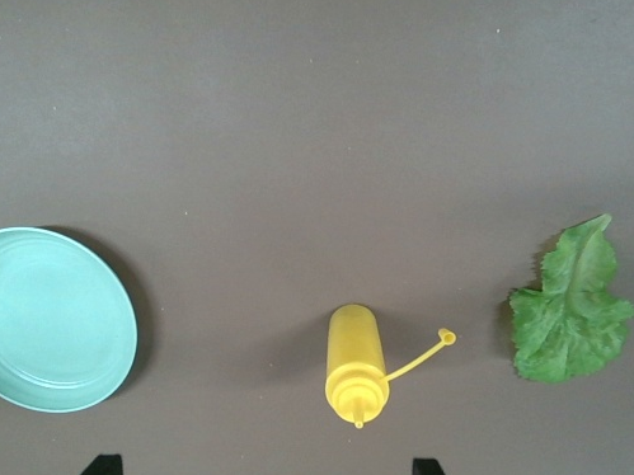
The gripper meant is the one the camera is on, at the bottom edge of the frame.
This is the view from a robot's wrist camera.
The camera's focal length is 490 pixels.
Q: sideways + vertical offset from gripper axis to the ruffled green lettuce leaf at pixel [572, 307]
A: 26.9 centimeters to the right, 0.8 centimeters up
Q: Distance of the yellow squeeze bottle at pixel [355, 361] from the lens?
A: 36.8 centimeters
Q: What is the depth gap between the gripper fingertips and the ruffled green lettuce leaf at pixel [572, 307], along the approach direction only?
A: 30.3 centimeters
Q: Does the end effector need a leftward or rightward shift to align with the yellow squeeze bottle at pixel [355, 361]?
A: right
